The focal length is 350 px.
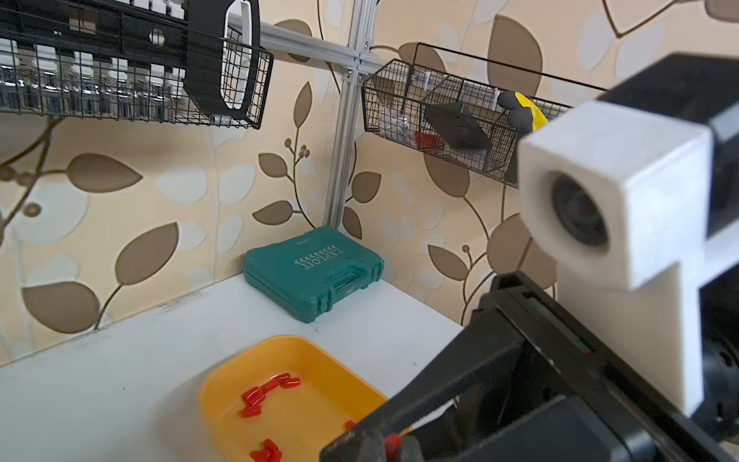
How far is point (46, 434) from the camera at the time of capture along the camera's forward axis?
0.389 meters

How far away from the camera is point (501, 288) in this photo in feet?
0.501

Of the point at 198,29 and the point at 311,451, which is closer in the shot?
the point at 198,29

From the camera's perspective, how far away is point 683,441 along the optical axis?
3.41 inches

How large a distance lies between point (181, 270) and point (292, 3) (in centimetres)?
47.7

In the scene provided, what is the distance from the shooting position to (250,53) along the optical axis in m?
0.416

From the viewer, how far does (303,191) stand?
0.825 m

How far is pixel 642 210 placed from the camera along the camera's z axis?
0.063 meters

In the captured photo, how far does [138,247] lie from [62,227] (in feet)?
0.320

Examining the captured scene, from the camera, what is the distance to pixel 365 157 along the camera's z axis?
856 mm

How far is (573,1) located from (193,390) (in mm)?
780

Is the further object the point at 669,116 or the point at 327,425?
the point at 327,425

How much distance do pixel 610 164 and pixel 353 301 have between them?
0.666m

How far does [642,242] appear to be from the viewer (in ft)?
0.214

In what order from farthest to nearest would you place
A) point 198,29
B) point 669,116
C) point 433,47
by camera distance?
point 433,47 → point 198,29 → point 669,116

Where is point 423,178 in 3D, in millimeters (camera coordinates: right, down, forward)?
(123, -107, 776)

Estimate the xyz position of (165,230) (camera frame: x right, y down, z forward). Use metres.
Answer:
(-0.329, 0.002, 0.590)

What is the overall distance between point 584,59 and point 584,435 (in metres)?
0.628

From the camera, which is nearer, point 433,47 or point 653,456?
point 653,456

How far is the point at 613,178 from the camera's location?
6.2 centimetres

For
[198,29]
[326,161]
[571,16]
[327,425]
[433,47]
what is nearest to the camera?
[198,29]

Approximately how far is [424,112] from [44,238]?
0.539 metres

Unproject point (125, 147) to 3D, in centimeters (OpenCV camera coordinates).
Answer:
(-33.1, -10.5, 50.6)
